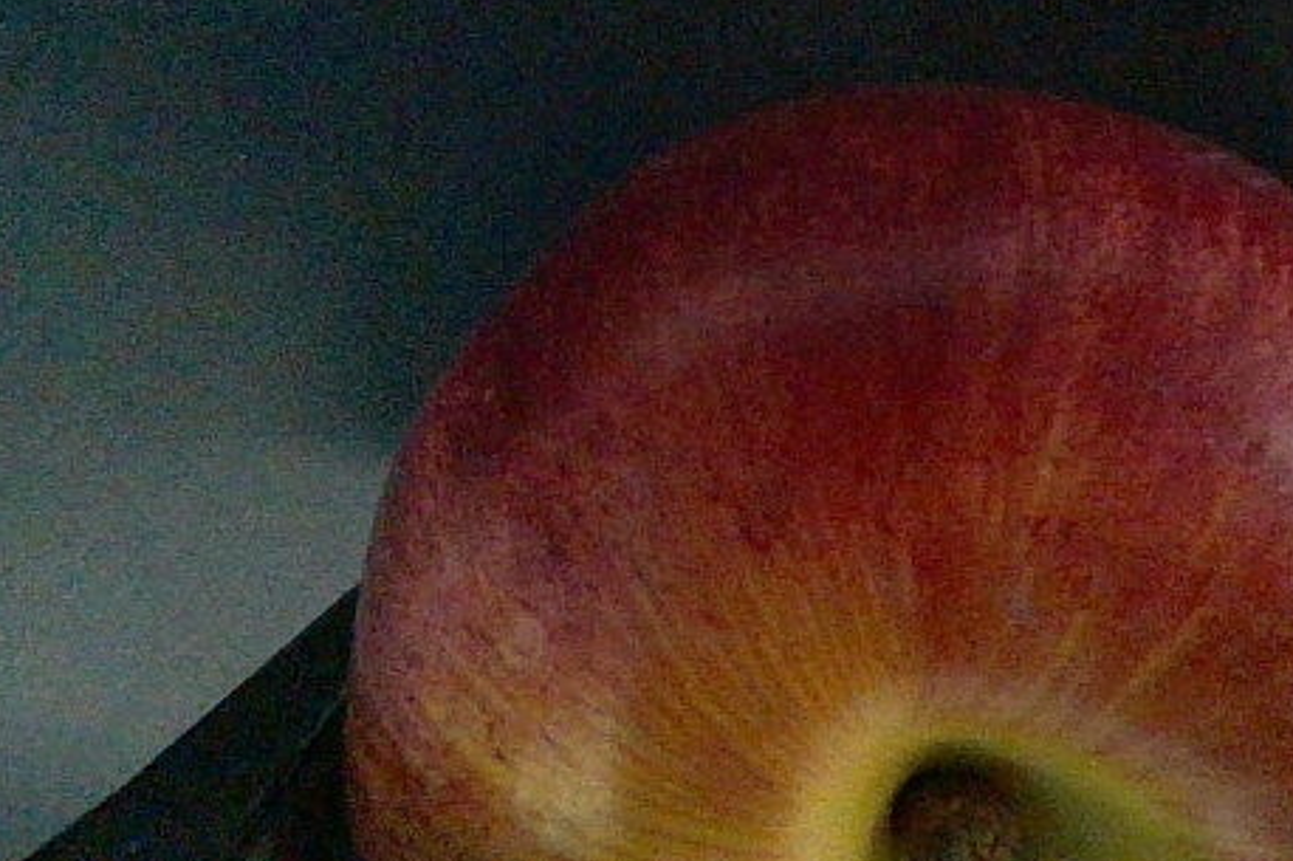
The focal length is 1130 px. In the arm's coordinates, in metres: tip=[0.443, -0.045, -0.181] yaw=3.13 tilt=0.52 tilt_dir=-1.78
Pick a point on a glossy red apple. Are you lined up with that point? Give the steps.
Glossy red apple: at (955, 546)
Spot straight below the gripper: (896, 559)
Gap right in the image ≈ -0.006 m (measured in the arm's xy plane; from this camera angle, the point appears right of the landing spot)
Gap up in the image ≈ 0.011 m
Image right, in the arm's axes = (cos(yaw), sin(yaw)) = (cos(3.13), sin(3.13)) = (-1.000, 0.012)
Image up, in the arm's axes = (-sin(yaw), cos(yaw)) = (-0.012, -1.000)
Move = gap right × image right + gap up × image up = -0.006 × (-1.000, 0.012) + 0.011 × (-0.012, -1.000) = (0.006, -0.011) m
Target = tip + move = (0.443, -0.045) + (0.006, -0.011) = (0.449, -0.056) m
Distance to move = √(0.006² + (-0.011)²) = 0.013 m
Lined up (within 0.02 m)? 0.013 < 0.02, so yes
